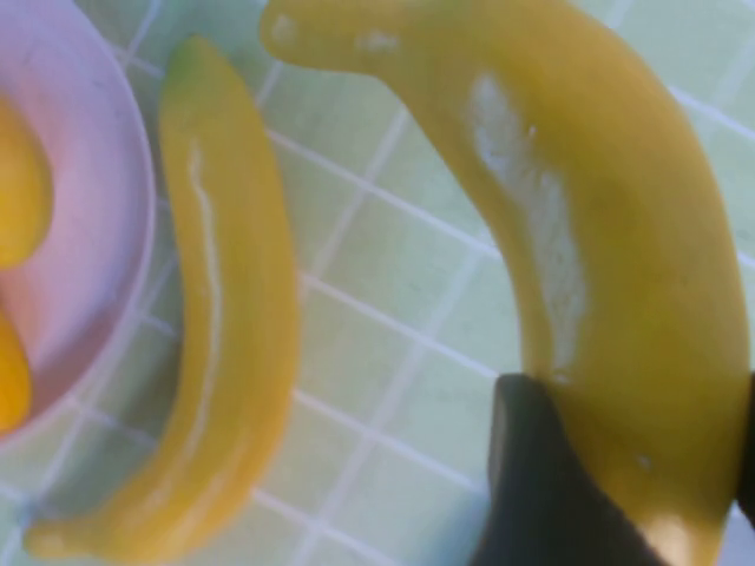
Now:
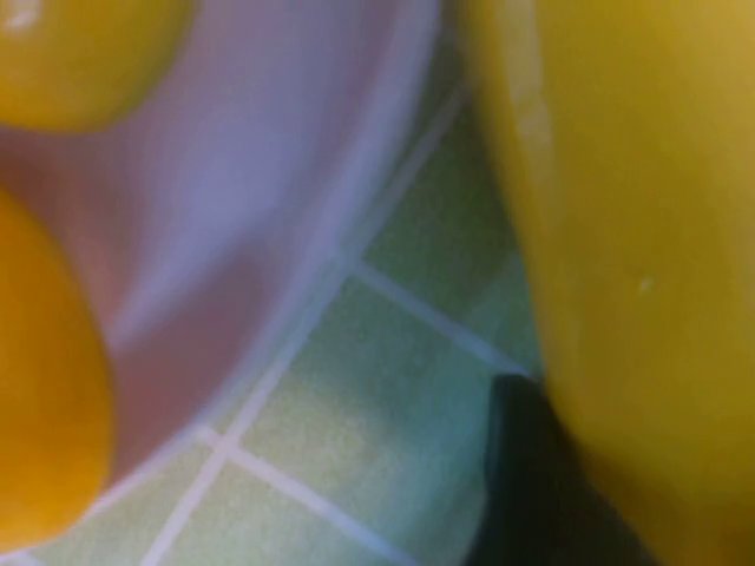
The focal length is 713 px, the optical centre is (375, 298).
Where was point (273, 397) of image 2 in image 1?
[103, 413]
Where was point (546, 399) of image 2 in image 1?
on the gripper
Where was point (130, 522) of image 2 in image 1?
[33, 492]
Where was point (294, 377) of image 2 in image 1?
[113, 401]
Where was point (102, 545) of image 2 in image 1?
[18, 506]
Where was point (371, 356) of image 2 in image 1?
[151, 385]
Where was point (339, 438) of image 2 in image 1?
[140, 431]
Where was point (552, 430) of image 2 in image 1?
on the gripper
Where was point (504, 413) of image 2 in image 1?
on the gripper
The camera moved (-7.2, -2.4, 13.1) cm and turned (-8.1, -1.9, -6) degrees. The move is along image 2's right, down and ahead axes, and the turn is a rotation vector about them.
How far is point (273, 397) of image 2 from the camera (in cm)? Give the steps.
In image 1: (103, 413)
Lens distortion: small
With the camera's turn undone = (103, 413) rotated by (8.1, 1.9, 6) degrees = (127, 284)
Disparity in x = 127 - 273 = -146 px
Pixels from centre = 127 - 375 = -248 px
Depth = (focal length × move right - pixels from centre × move ahead) / disparity = (713 × (-7.2) - (-248) × 13.1) / (-146) = (-5133.6 - (-3248.8)) / (-146) = -1884.8 / (-146) = 12.9 cm
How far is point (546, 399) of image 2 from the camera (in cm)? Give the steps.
In image 1: it moves with the camera, so can't triangulate
Depth ≈ 10.7 cm
